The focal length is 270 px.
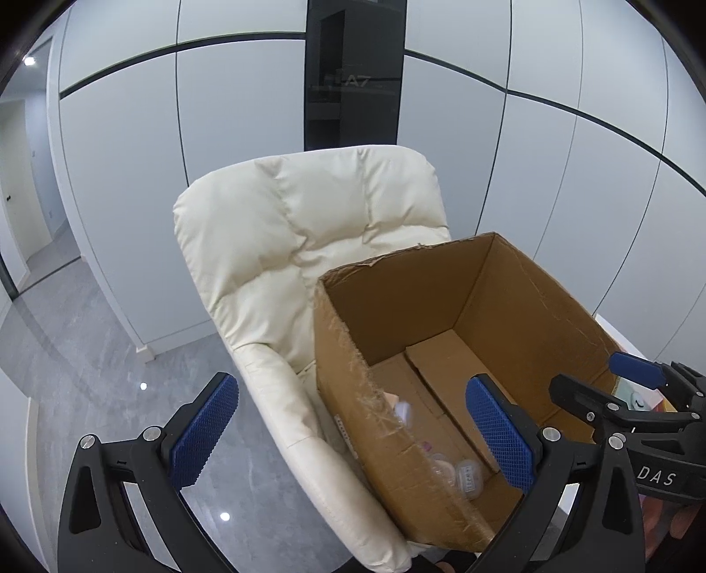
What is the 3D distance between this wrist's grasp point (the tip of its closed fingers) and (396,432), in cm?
6.6

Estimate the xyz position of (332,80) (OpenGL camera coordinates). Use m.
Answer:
(-0.059, 0.687, -0.651)

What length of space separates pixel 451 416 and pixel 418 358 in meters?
0.115

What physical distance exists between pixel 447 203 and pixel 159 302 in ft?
4.493

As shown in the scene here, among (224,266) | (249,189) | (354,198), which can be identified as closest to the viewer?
(224,266)

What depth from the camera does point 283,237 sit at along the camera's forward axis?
1.301ft

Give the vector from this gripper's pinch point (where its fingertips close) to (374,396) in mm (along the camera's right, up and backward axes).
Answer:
(16, -32, -45)

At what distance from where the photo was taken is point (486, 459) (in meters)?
0.310

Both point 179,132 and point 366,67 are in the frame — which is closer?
point 179,132

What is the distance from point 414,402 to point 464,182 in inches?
49.11

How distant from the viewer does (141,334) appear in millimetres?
811

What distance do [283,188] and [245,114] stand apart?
451 mm

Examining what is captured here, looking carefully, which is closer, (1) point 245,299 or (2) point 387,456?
(2) point 387,456

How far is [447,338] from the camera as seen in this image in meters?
0.486

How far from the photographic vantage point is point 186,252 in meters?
0.305

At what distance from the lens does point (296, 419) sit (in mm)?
256

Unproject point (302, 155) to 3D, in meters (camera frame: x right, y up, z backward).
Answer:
(-0.082, 0.240, -0.406)

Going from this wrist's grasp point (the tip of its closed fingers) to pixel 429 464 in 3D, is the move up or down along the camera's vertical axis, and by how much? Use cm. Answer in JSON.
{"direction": "down", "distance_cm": 6.4}

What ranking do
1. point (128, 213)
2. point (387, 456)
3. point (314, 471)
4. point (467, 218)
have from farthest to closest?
1. point (467, 218)
2. point (128, 213)
3. point (314, 471)
4. point (387, 456)

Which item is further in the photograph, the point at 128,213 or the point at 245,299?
the point at 128,213

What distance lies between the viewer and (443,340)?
18.87 inches

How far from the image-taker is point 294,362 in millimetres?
403

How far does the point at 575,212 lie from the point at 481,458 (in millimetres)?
1284

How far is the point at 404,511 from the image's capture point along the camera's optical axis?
18.4 centimetres

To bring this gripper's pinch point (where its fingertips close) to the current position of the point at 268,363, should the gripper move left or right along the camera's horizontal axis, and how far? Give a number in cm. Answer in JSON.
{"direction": "left", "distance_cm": 10.3}

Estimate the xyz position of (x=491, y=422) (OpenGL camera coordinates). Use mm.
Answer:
(51, -45, -81)

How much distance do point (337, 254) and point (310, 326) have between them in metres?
0.139
